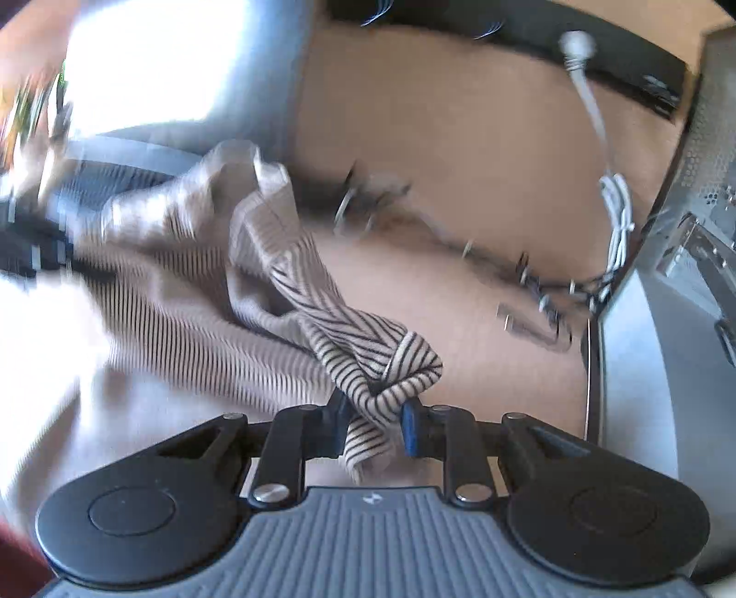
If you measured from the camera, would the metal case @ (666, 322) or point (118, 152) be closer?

the metal case @ (666, 322)

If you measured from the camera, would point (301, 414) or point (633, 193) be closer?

point (301, 414)

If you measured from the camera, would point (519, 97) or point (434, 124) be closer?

point (519, 97)

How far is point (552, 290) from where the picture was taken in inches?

17.1 in

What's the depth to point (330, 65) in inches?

15.8 in

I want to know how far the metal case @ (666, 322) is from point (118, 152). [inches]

29.9 in

